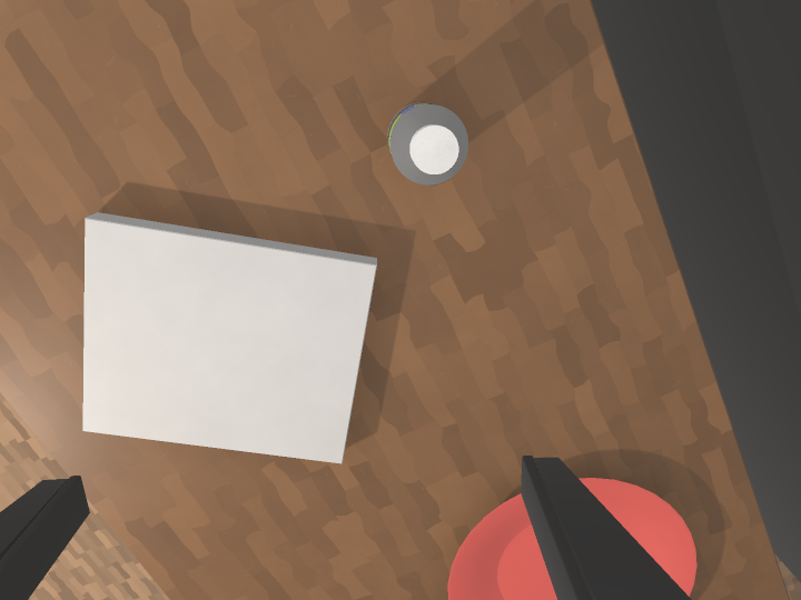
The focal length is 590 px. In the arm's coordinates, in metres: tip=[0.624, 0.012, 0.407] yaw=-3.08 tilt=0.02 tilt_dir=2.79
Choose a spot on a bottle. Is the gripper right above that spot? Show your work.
Bottle: pixel (427, 142)
Going straight down, the gripper lands at: (358, 172)
Offset right in the image ≈ 0.047 m
Offset up in the image ≈ 0.030 m
Image right, in the arm's axes = (cos(yaw), sin(yaw)) = (cos(-3.08), sin(-3.08)) = (-0.998, -0.062)
Image up, in the arm's axes = (-sin(yaw), cos(yaw)) = (0.062, -0.998)
Move = offset right × image right + offset up × image up = 0.047 × (-0.998, -0.062) + 0.030 × (0.062, -0.998) = (-0.045, -0.033) m
Goal = tip + move = (0.624, 0.012) + (-0.045, -0.033) = (0.579, -0.021) m
Distance to move = √((-0.045)² + (-0.033)²) = 0.056 m
Lined up (within 0.02 m)? 0.056 ≥ 0.02, so no
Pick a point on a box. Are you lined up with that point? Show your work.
Box: pixel (220, 338)
Going straight down, the gripper lands at: (358, 172)
Offset right in the image ≈ -0.124 m
Offset up in the image ≈ -0.131 m
Image right, in the arm's axes = (cos(yaw), sin(yaw)) = (cos(-3.08), sin(-3.08)) = (-0.998, -0.062)
Image up, in the arm's axes = (-sin(yaw), cos(yaw)) = (0.062, -0.998)
Move = offset right × image right + offset up × image up = -0.124 × (-0.998, -0.062) + (-0.131) × (0.062, -0.998) = (0.116, 0.138) m
Goal = tip + move = (0.624, 0.012) + (0.116, 0.138) = (0.740, 0.150) m
Distance to move = √(0.116² + 0.138²) = 0.180 m
Lined up (within 0.02 m)? 0.180 ≥ 0.02, so no
